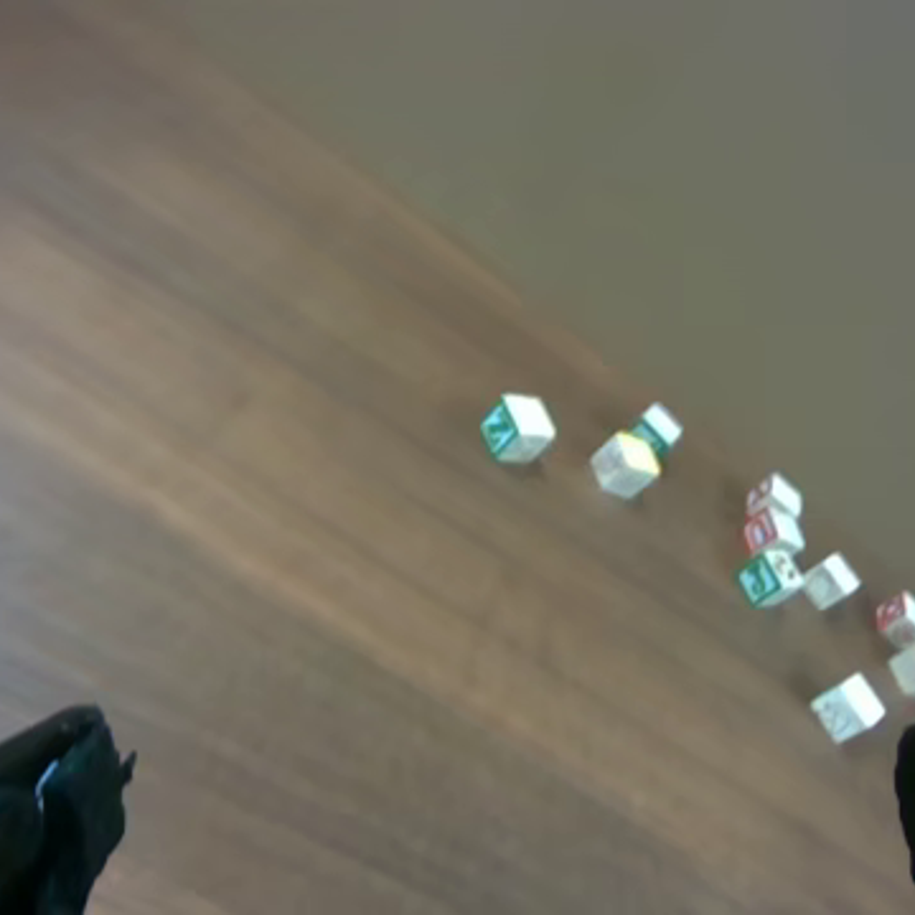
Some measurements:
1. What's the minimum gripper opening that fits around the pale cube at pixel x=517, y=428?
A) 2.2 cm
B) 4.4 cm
B)
